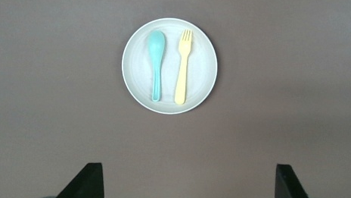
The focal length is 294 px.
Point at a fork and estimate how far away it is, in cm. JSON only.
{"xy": [183, 77], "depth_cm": 61.7}
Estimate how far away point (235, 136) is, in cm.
63.4
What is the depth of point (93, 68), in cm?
62.8
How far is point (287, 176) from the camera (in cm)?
13.3
